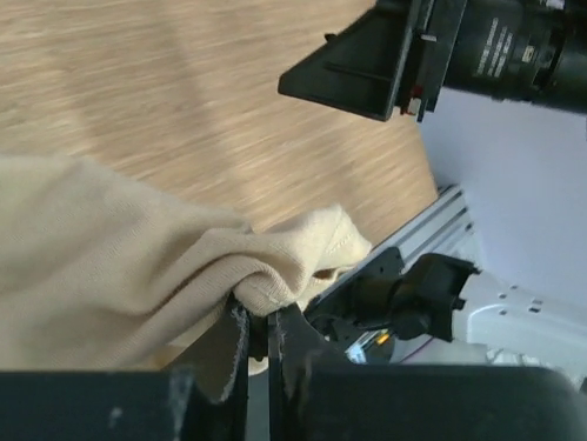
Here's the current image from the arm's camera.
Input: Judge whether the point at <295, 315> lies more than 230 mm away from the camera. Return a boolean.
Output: False
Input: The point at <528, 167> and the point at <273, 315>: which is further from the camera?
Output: The point at <528, 167>
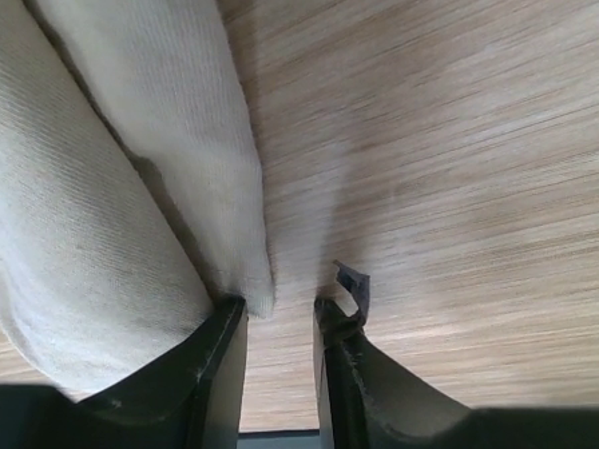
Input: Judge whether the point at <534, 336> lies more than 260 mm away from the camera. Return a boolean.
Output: False
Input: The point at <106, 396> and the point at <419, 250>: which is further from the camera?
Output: The point at <419, 250>
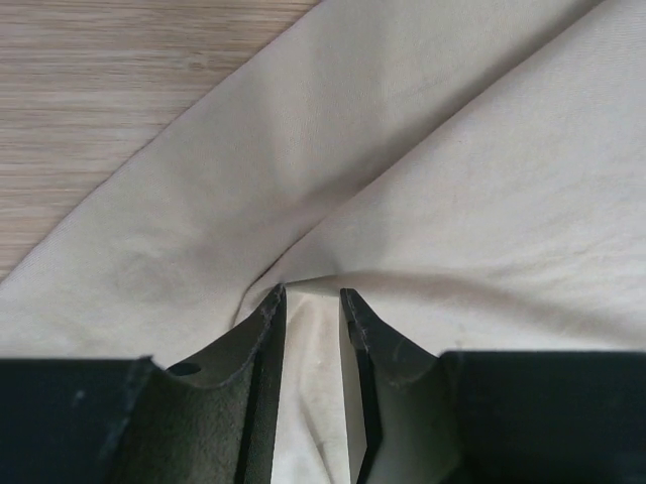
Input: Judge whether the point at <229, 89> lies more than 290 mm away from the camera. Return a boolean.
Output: False
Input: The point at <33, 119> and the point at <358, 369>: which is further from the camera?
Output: The point at <33, 119>
